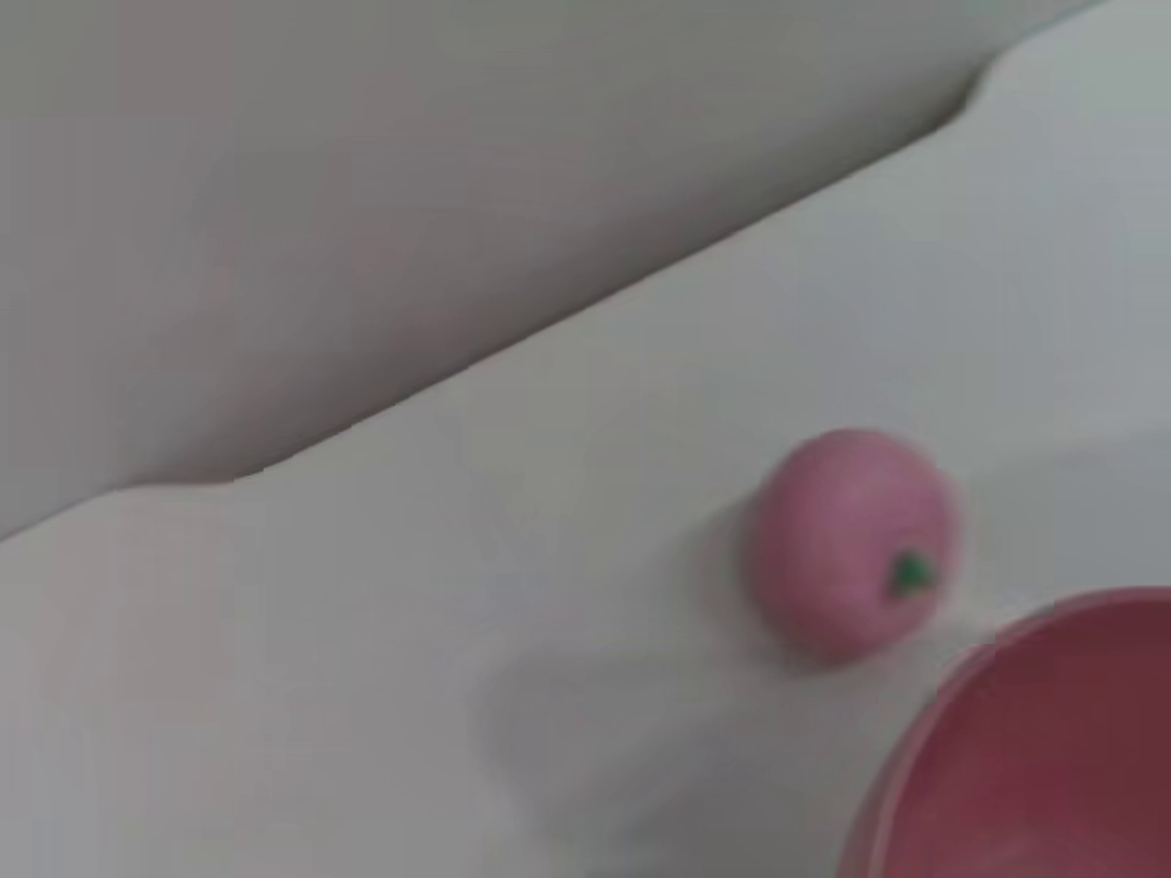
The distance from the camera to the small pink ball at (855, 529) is 31cm.
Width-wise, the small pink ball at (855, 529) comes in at 6cm.
